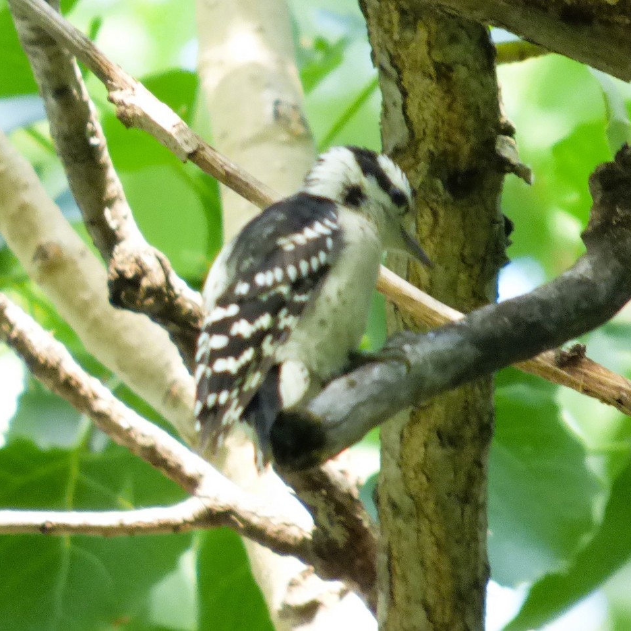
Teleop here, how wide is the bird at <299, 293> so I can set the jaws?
6.4 cm
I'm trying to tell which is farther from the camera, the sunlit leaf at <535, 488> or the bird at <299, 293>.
the sunlit leaf
